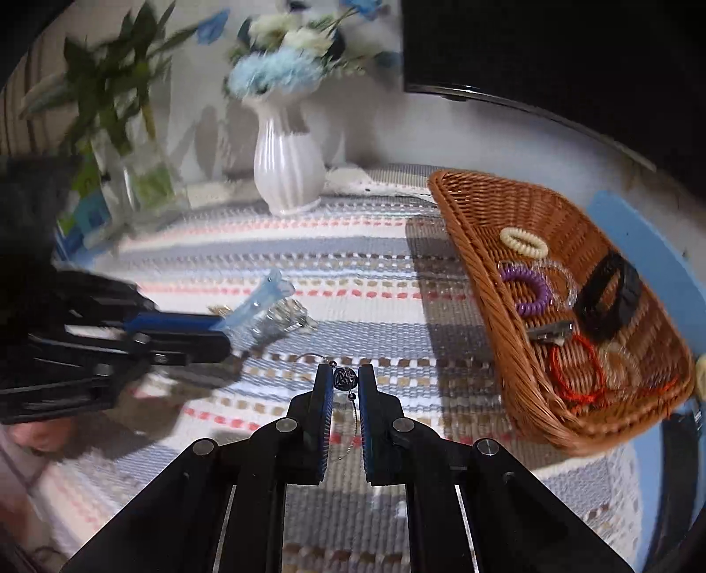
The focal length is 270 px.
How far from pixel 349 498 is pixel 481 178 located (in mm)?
318

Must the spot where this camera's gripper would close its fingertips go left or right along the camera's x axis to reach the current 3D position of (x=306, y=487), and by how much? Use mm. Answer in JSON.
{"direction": "left", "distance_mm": 24}

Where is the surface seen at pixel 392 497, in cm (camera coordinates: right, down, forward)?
(2.4, 10.3, 11.5)

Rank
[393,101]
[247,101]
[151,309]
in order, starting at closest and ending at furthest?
[151,309], [247,101], [393,101]

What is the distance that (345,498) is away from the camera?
0.384 ft

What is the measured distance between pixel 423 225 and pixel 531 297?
0.164 metres

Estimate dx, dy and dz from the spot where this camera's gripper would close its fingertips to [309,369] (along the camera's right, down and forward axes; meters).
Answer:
(-0.027, 0.009, 0.051)

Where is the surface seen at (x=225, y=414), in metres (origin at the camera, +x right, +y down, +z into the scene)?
(-0.081, 0.074, 0.156)

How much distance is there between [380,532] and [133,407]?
0.196m

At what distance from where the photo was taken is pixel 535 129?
0.975 feet

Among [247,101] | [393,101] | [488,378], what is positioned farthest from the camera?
[393,101]

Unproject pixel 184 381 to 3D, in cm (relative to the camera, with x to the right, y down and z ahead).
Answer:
(-12.4, 6.1, 17.4)

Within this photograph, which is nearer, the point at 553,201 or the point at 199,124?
the point at 553,201

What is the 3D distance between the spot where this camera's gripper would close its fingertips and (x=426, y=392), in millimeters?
61

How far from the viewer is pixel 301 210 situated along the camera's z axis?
1.137 feet

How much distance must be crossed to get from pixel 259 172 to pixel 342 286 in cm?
19.8

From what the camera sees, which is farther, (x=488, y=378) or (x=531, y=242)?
(x=531, y=242)

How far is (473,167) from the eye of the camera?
14.84 inches

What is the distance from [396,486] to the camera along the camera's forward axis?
12.0 cm

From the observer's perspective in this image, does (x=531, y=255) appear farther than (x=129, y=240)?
No

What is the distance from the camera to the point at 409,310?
0.699 ft

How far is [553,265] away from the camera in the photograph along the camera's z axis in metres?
0.204

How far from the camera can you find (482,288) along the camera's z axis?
0.438 ft

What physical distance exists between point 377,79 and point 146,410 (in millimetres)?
483

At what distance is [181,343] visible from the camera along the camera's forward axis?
11.5 centimetres

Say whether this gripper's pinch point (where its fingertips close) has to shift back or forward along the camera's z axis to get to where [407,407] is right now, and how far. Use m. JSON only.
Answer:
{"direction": "forward", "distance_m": 0.025}

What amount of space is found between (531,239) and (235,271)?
318 millimetres
